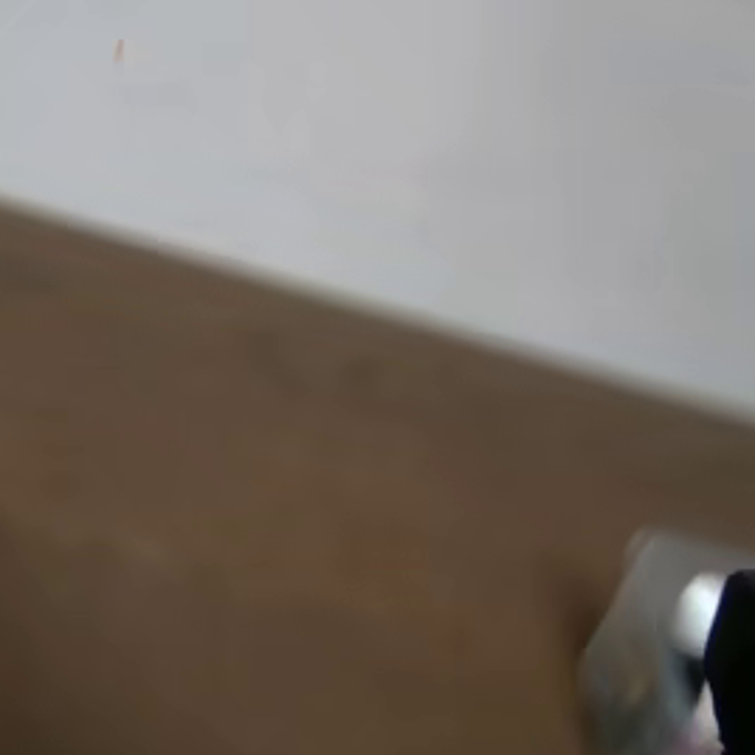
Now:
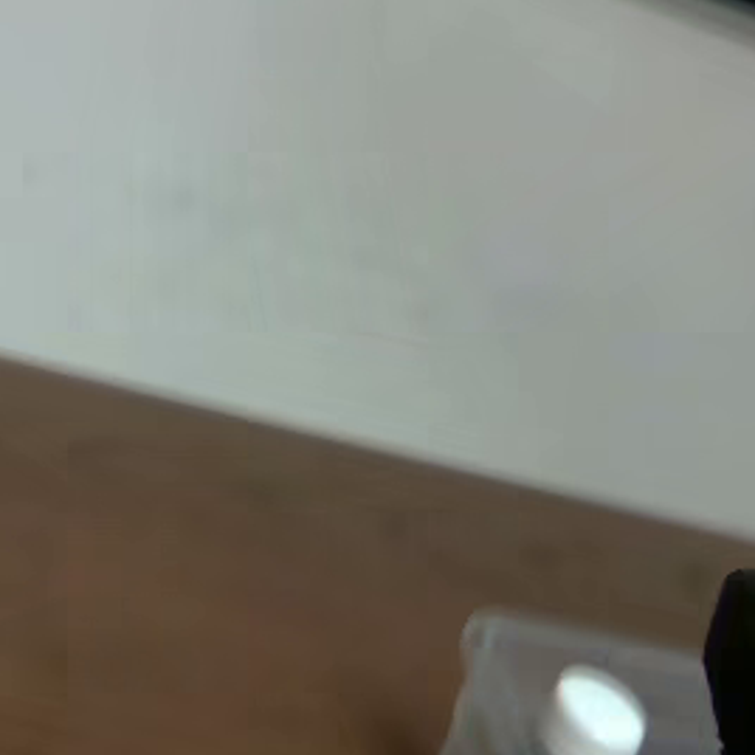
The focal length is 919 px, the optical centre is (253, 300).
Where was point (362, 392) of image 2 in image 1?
[572, 327]
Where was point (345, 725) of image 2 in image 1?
[541, 590]
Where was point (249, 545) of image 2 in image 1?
[476, 453]
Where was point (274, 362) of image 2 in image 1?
[500, 301]
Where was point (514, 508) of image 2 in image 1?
[697, 428]
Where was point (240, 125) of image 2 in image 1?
[483, 118]
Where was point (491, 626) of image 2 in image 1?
[652, 541]
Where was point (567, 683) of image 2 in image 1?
[692, 589]
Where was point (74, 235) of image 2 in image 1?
[345, 202]
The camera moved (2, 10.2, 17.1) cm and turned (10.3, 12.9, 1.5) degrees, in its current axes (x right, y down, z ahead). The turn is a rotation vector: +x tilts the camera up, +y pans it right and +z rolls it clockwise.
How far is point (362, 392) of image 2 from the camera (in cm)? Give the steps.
Same point in image 1: (572, 327)
Lens distortion: small
Corrected for the turn = (572, 327) rotated by (-10.3, -12.9, -1.5) degrees = (360, 485)
Disparity in y = 485 - 392 = 93 px
Pixels from centre = 485 - 300 = 185 px
Depth = (focal length · move down - pixels from centre · move ahead) / disparity = (919 · 10.2 - 185 · 17.1) / 93 = (9373.8 - 3163.5) / 93 = 6210.3 / 93 = 66.8 cm
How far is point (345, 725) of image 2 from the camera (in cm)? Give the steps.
Same point in image 1: (541, 590)
Lens distortion: small
Corrected for the turn = (541, 590) rotated by (-10.3, -12.9, -1.5) degrees = (348, 761)
Disparity in y = 761 - 725 = 36 px
Pixels from centre = 761 - 300 = 461 px
Depth = (focal length · move down - pixels from centre · move ahead) / disparity = (919 · 10.2 - 461 · 17.1) / 36 = (9373.8 - 7883.1) / 36 = 1490.7 / 36 = 41.4 cm
